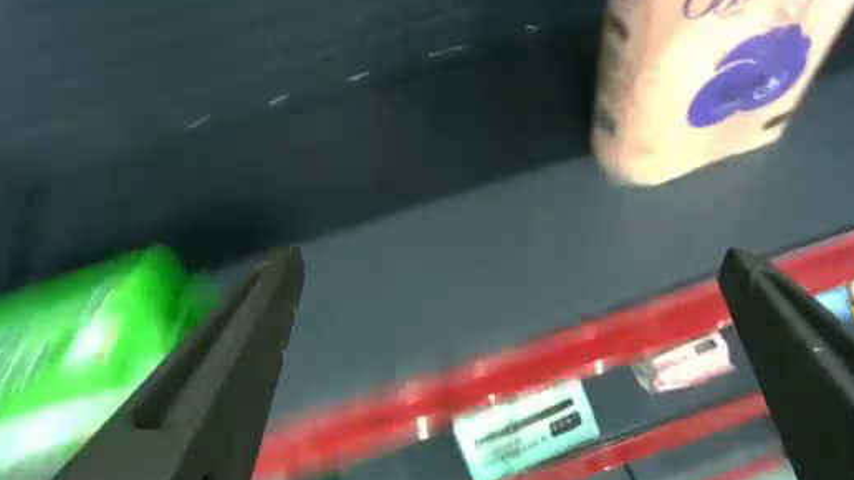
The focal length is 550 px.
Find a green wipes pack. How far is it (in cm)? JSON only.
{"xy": [528, 429], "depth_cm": 69.1}
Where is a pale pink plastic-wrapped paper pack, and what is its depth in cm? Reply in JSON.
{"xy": [715, 47], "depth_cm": 29.8}
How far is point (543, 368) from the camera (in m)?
0.362
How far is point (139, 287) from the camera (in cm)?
28.6
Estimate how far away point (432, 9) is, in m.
0.474
